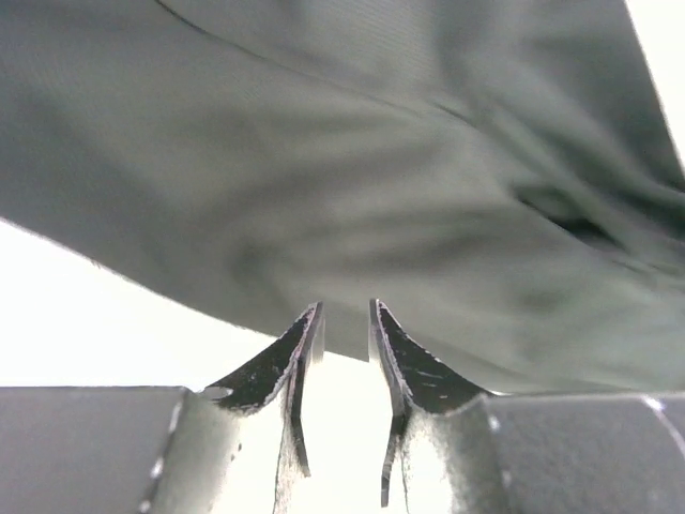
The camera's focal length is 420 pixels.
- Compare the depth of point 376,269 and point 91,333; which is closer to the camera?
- Point 91,333.
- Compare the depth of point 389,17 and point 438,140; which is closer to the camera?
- Point 389,17.
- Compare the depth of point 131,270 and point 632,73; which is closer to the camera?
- Point 131,270.
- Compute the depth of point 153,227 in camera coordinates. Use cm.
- Approximately 14.9 centimeters.
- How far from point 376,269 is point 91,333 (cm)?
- Approximately 11.5 centimeters.
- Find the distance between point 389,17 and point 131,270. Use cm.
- Approximately 12.9 centimeters.
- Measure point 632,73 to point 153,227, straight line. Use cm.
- Approximately 23.2 centimeters.
